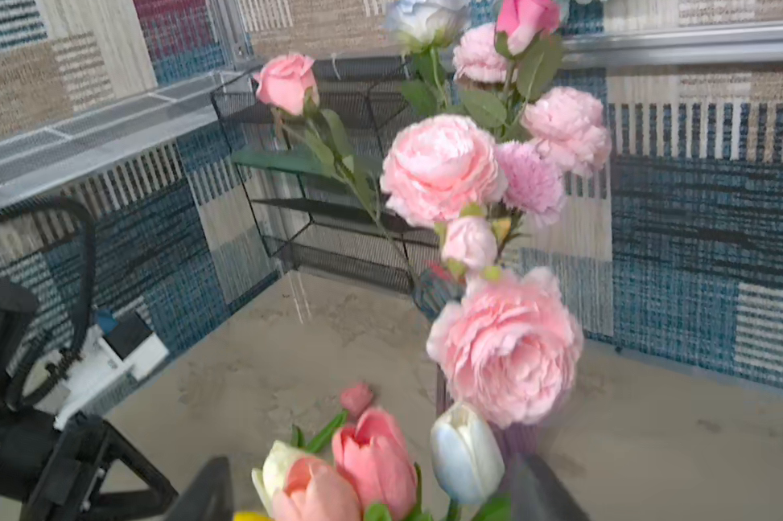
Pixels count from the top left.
What would you say the width of the light pink tulip at (x=374, y=465) is? Measure in inches. Just the number.
1.1
Depth reading at the bloom at (x=503, y=341)? Measure in inches. Just the number.
10.1
How far is the light pink tulip at (x=374, y=465) from where the picture was taken? Measure in inches. Just the number.
9.0
